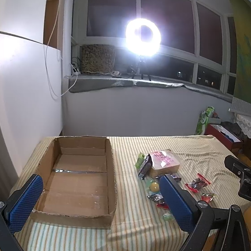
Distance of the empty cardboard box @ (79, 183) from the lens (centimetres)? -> 29.9 cm
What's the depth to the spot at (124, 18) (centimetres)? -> 127.8 cm
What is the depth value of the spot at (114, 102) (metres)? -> 0.904 m
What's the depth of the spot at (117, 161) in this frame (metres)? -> 0.402 m
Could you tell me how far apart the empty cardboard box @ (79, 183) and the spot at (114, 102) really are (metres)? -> 0.672 m
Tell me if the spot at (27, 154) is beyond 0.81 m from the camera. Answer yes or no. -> no
